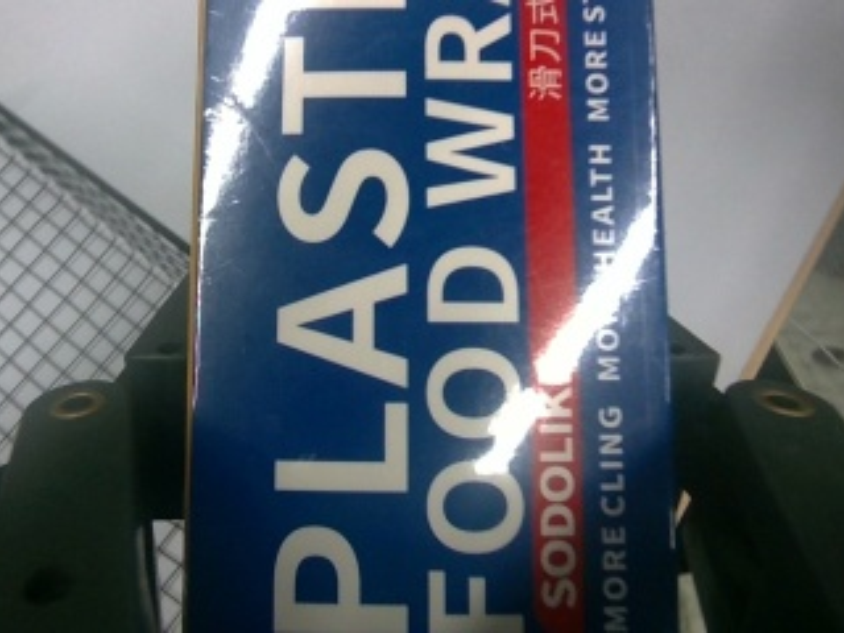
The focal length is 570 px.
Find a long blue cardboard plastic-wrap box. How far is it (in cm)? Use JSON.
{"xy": [433, 491], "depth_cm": 7.0}
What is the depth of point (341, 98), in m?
0.077
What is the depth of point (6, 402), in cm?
27.3
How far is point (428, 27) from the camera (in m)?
0.077
